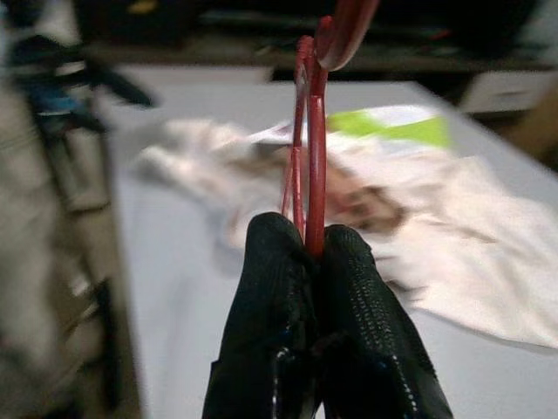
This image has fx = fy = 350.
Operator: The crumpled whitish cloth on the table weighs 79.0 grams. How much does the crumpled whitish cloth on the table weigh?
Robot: The crumpled whitish cloth weighs 79.0 grams.
Operator: From the camera's point of view, is the spot at (x=224, y=279) or the shirt @ (x=418, y=218) farther away? Reply in plain English.
Robot: The shirt @ (x=418, y=218) is the more distant one.
Operator: How far into the scene is the spot at (x=259, y=200), counting from the camera? Answer in inches. Reply in plain English.
Robot: 15.7 in from the camera.
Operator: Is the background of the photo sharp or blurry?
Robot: Blurry
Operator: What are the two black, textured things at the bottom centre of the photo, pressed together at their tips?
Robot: Gripper fingers
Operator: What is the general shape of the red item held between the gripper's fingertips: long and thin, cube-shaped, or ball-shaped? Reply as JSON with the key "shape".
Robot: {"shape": "long and thin"}
Operator: distance from the shirt @ (x=418, y=218) to the spot at (x=419, y=261)? Answer in inches. Reply in plain English.
Robot: That's roughly 4.1 in.
Operator: Depth comparison between the spot at (x=124, y=257) and the spot at (x=515, y=200): which is farther? Reply in plain English.
Robot: The spot at (x=515, y=200).
